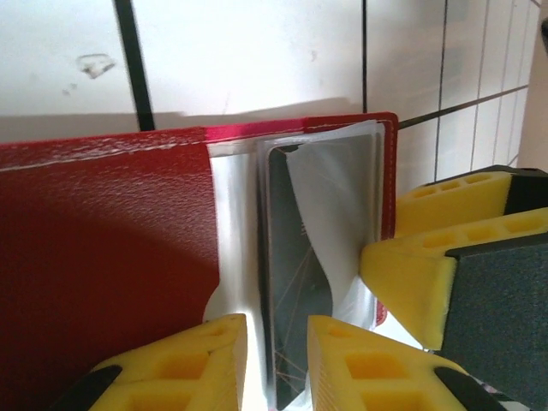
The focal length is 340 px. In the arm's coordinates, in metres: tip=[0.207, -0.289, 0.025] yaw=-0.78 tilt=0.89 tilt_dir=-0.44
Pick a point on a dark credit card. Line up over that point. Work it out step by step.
Dark credit card: at (287, 274)
Going straight down, the gripper lands at: (259, 322)
Gap right in the picture: about 0.009 m
Gap up in the picture: about 0.013 m
Picture right, in the arm's axes = (cos(yaw), sin(yaw)) = (cos(-0.78), sin(-0.78)) = (0.711, -0.703)
Picture up, in the arm's axes = (-sin(yaw), cos(yaw)) = (0.703, 0.711)
Move = gap right * picture right + gap up * picture up = 0.009 * (0.711, -0.703) + 0.013 * (0.703, 0.711) = (0.016, 0.003) m
Target = tip + move = (0.207, -0.289) + (0.016, 0.003) = (0.223, -0.286) m
Length of the move = sqrt(0.016^2 + 0.003^2) = 0.016 m
Lined up before moving (within 0.02 m)? 0.016 < 0.02, so yes
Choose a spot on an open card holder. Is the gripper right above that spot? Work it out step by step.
Open card holder: at (103, 257)
Going straight down, the gripper lands at: (259, 322)
Gap right in the picture: about -0.039 m
Gap up in the picture: about 0.029 m
Picture right, in the arm's axes = (cos(yaw), sin(yaw)) = (cos(-0.78), sin(-0.78)) = (0.711, -0.703)
Picture up, in the arm's axes = (-sin(yaw), cos(yaw)) = (0.703, 0.711)
Move = gap right * picture right + gap up * picture up = -0.039 * (0.711, -0.703) + 0.029 * (0.703, 0.711) = (-0.007, 0.048) m
Target = tip + move = (0.207, -0.289) + (-0.007, 0.048) = (0.200, -0.241) m
Length of the move = sqrt((-0.007)^2 + 0.048^2) = 0.049 m
Lined up (within 0.02 m)? 0.049 >= 0.02, so no
